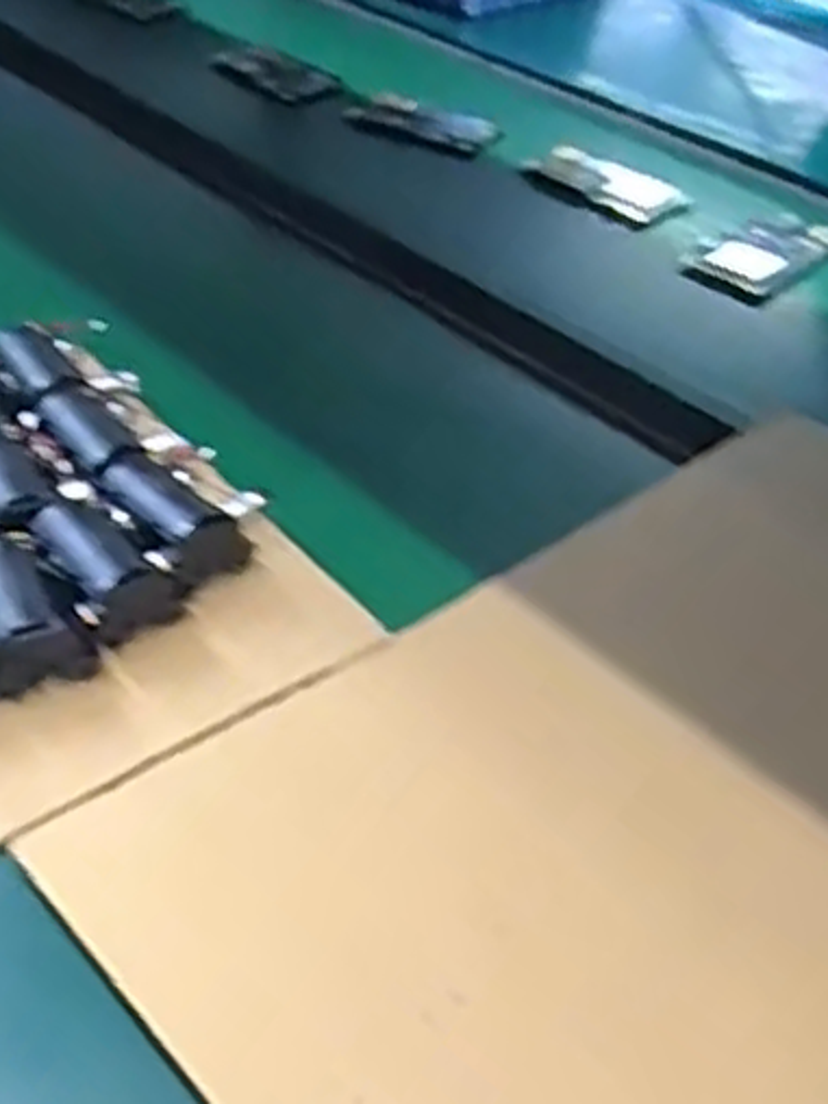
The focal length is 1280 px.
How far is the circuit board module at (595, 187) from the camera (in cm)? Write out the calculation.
Endpoints: (538, 158), (675, 215)
Physical size ≈ 11.5 cm
Apparent size = √((675 - 538)² + (215 - 158)²) = 148 px
Distance from the camera = focal length · physical size / apparent size = 1280 · 11.5 / 148 = 99.5 cm
